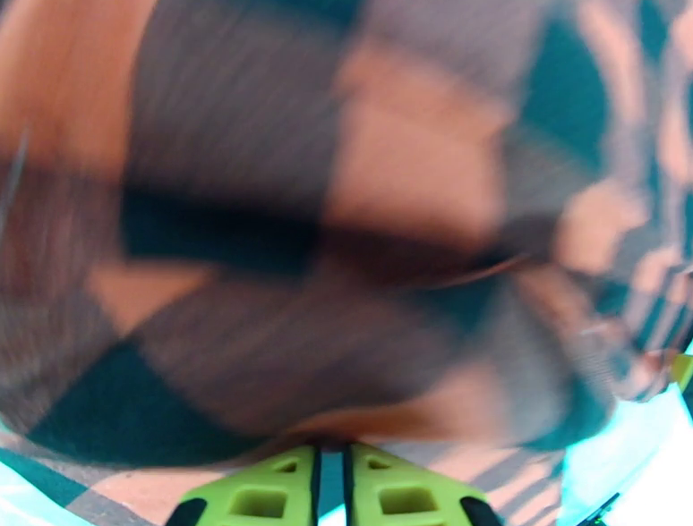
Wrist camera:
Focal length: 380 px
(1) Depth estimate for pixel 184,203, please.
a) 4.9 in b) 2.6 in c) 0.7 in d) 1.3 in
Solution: b
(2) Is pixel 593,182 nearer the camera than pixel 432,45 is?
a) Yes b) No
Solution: b
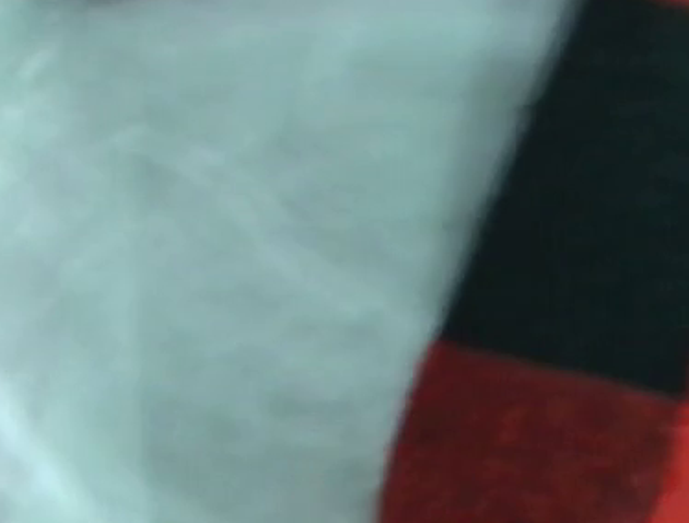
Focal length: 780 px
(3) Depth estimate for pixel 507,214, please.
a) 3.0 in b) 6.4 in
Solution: a
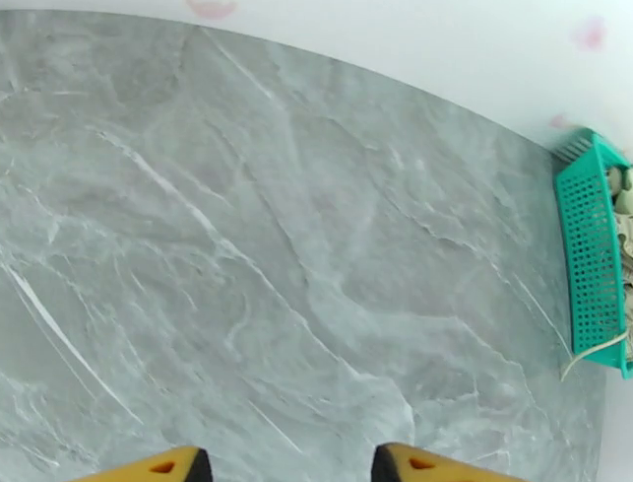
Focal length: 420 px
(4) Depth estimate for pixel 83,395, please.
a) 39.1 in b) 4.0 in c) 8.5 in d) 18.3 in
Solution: c
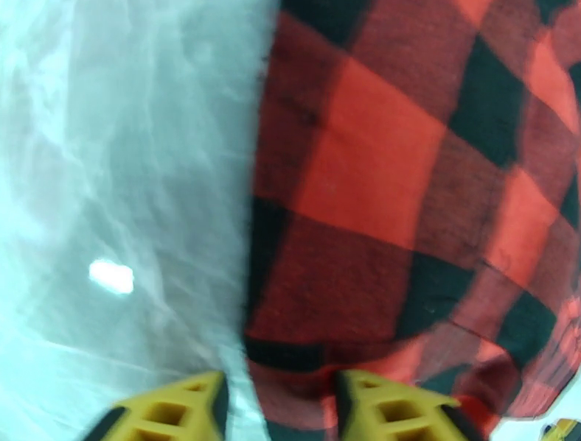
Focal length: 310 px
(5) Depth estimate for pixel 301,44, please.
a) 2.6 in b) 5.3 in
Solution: a
